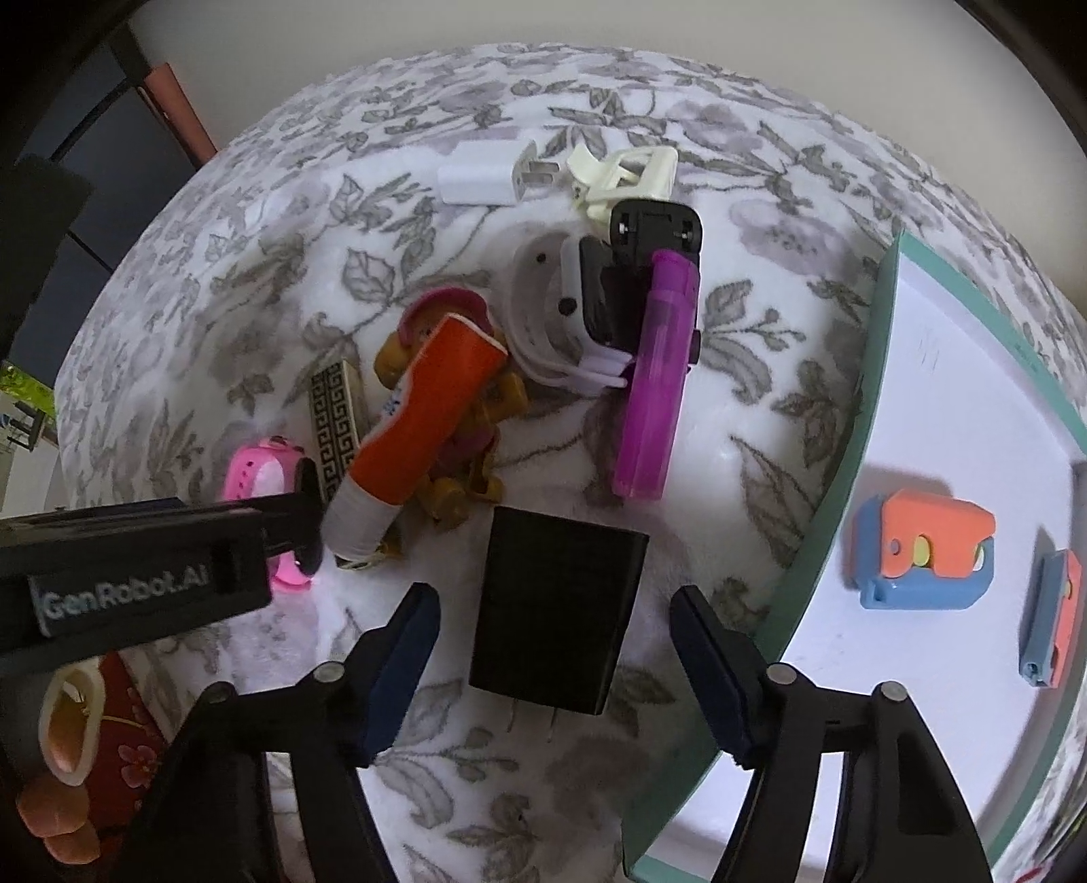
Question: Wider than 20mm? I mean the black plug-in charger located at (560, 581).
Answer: yes

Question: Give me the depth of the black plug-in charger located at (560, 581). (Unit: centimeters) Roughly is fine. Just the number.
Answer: 10

